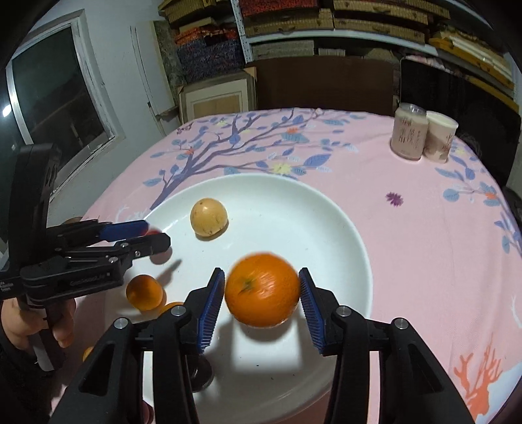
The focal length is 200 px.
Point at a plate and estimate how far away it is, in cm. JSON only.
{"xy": [269, 373], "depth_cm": 11.9}
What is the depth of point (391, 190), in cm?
23.3
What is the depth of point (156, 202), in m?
0.30
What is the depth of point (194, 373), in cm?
10.6
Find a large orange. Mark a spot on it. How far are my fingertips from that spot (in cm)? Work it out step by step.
Where the fingertips would meet: pixel (264, 277), depth ≈ 12.9 cm
Large orange: pixel (261, 287), depth ≈ 9.1 cm
Ahead = object depth − fingertip depth = 9.1 − 12.9 = -3.8 cm
Right of the fingertips ≈ -0.2 cm
Down from the fingertips ≈ -0.6 cm
Straight-line distance = √(ahead² + right² + down²) = √((-3.8)² + (-0.2)² + (-0.6)²) = 3.9 cm
